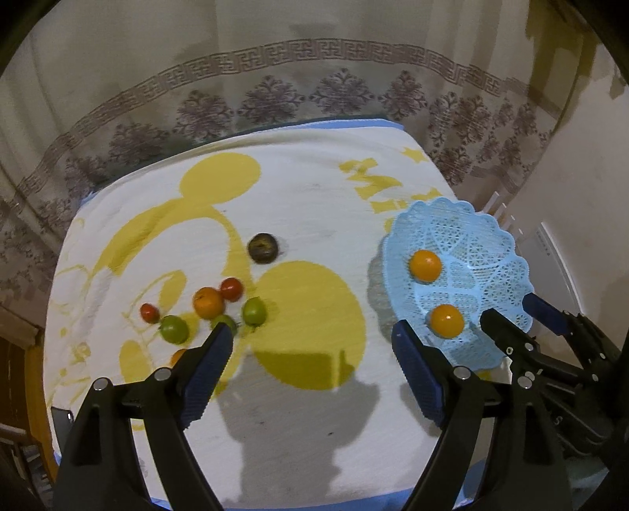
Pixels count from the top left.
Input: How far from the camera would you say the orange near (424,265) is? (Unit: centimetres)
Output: 25.8 cm
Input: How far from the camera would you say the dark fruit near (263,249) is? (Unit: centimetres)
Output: 28.7 cm
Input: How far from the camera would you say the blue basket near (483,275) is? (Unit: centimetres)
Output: 27.1 cm
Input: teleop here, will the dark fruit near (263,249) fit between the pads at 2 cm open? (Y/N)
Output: N
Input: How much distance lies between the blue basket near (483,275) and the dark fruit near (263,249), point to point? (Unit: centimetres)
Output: 29.8 cm
